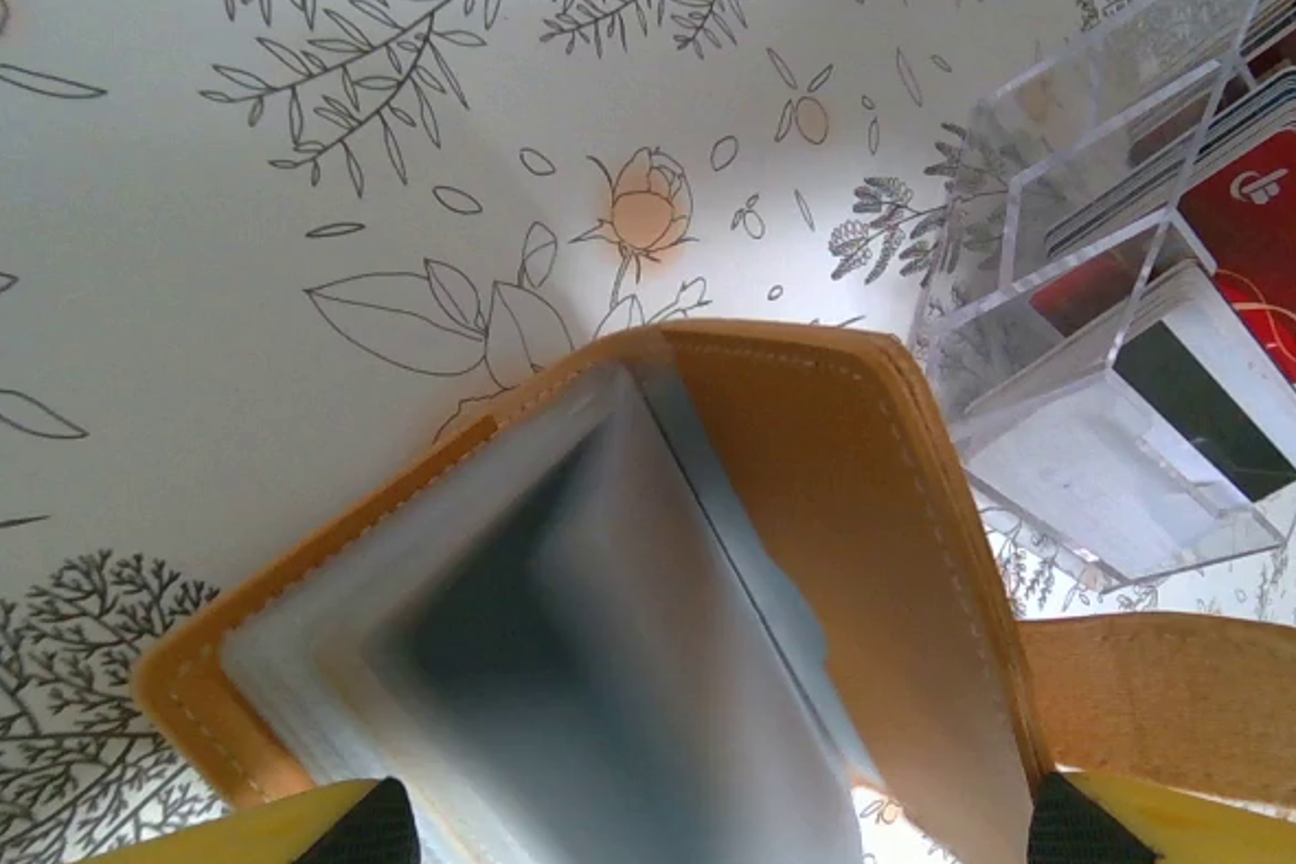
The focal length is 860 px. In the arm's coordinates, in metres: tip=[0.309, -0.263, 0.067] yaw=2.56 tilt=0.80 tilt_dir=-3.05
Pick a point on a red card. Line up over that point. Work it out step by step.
Red card: pixel (1272, 216)
Going straight down, the gripper lands at: (540, 740)
Offset right in the image ≈ 0.135 m
Offset up in the image ≈ 0.091 m
Image right, in the arm's axes = (cos(yaw), sin(yaw)) = (cos(2.56), sin(2.56)) = (-0.836, 0.549)
Image up, in the arm's axes = (-sin(yaw), cos(yaw)) = (-0.549, -0.836)
Move = offset right × image right + offset up × image up = 0.135 × (-0.836, 0.549) + 0.091 × (-0.549, -0.836) = (-0.163, -0.002) m
Goal = tip + move = (0.309, -0.263) + (-0.163, -0.002) = (0.146, -0.265) m
Length of the move = √((-0.163)² + (-0.002)²) = 0.163 m
Lined up to begin with (within 0.02 m)? 0.163 ≥ 0.02, so no
